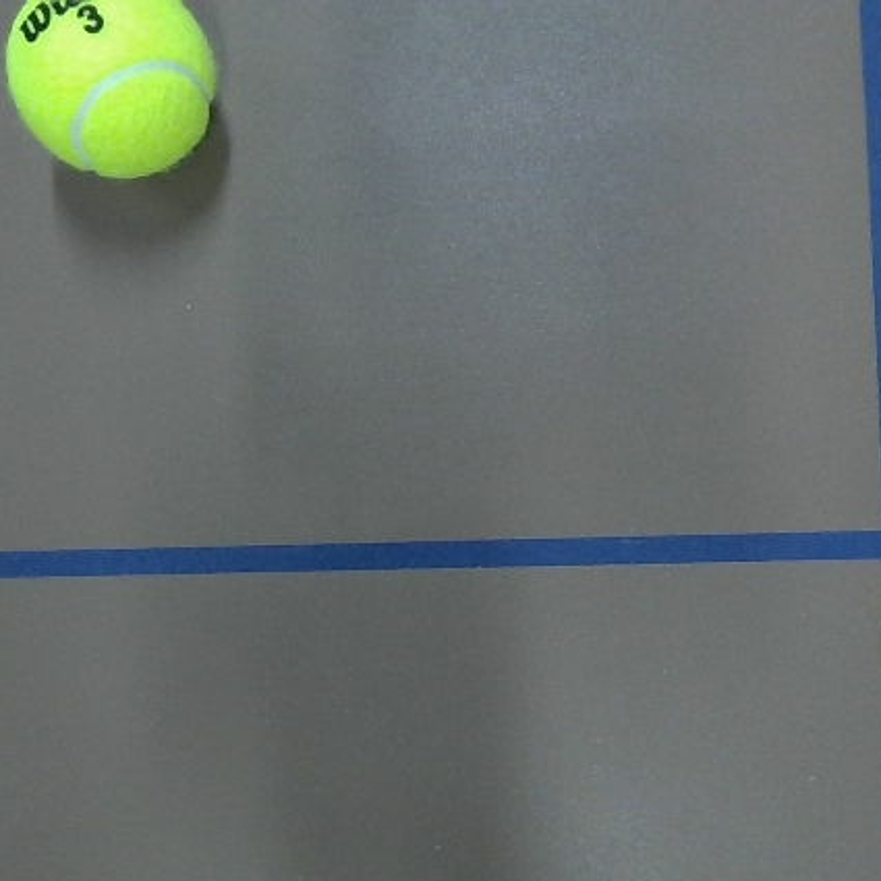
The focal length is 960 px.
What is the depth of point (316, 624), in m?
0.35
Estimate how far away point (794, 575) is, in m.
0.34
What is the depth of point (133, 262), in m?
0.37
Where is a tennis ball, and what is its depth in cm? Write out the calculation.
Pixel: (112, 77)
Edges: (9, 89), (214, 89)
Size in pixels = 214 − 9 = 205 px
True size ≈ 6.7 cm
Depth = focal length × true size / size in pixels = 960 × 6.7 / 205 = 31.4 cm
